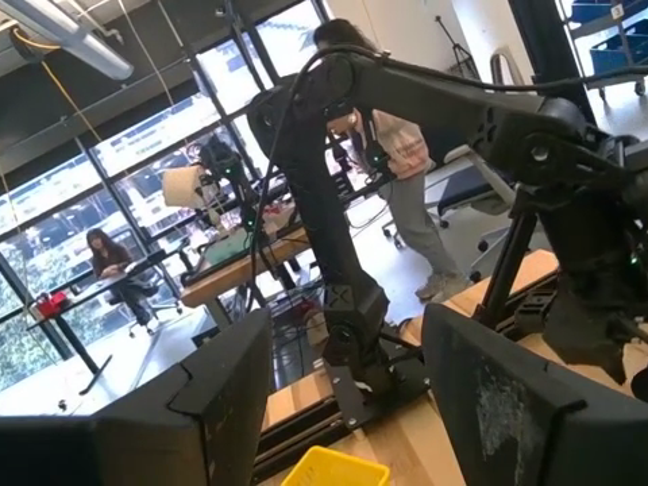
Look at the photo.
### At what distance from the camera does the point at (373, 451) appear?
20.3 in

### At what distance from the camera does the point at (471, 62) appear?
135.2 in

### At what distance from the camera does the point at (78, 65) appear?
139.5 in

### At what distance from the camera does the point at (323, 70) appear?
15.5 in

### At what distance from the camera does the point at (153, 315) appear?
158.8 in

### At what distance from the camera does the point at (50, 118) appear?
140.5 in

